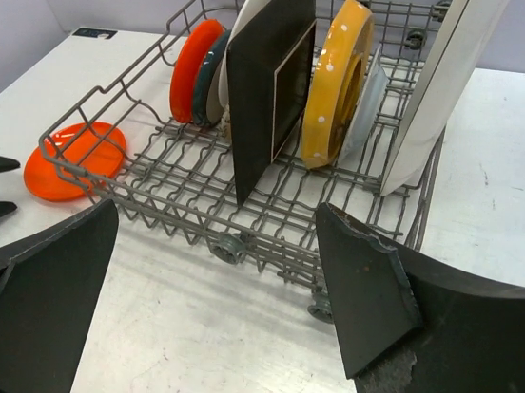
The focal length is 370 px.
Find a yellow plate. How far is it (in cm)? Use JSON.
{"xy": [340, 70], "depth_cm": 34.7}
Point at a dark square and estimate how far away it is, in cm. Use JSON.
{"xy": [270, 53], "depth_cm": 33.6}
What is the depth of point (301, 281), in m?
0.35
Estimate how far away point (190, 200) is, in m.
0.46
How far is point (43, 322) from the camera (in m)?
0.09
